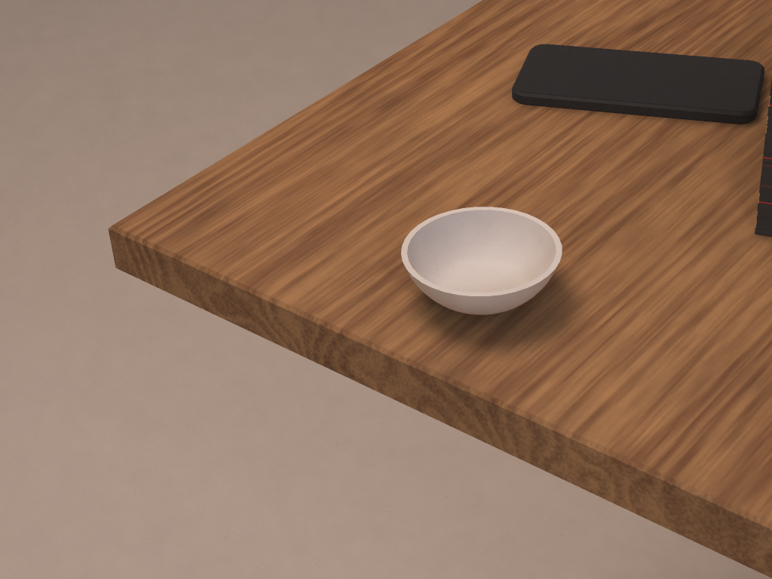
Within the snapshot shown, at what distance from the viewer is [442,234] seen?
74.2 cm

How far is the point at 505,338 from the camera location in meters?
0.698

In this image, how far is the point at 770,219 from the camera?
0.749 m

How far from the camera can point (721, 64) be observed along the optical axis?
897mm

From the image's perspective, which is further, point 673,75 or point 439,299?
point 673,75

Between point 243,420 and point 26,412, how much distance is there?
28.1 cm

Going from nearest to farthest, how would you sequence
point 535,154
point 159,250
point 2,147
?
point 159,250 < point 535,154 < point 2,147

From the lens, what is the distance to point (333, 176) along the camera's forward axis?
82.9 centimetres

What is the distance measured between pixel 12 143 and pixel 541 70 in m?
1.701

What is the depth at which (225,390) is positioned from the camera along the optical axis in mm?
1878

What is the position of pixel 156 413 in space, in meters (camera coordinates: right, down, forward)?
(-0.289, 0.156, 1.847)

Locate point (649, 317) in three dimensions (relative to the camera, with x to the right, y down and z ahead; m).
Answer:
(0.127, 0.014, 0.705)

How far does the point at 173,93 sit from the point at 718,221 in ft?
6.209

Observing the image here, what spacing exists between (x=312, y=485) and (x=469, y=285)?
1.031 metres

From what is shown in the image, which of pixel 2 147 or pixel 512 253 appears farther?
pixel 2 147

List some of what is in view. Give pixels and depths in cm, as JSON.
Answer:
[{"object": "bowl", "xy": [482, 258], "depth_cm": 74.4}]

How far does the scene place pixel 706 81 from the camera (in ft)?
2.886

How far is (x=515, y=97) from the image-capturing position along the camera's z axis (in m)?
0.886
